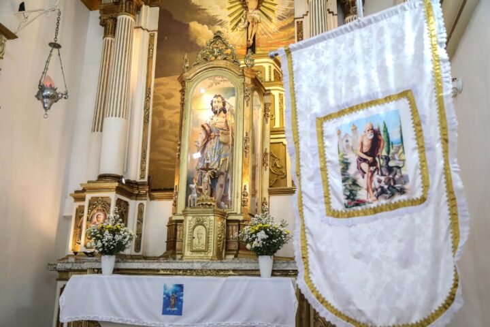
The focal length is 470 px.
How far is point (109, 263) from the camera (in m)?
5.64
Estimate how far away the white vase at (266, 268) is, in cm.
514.1
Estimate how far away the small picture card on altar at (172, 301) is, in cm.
500.0
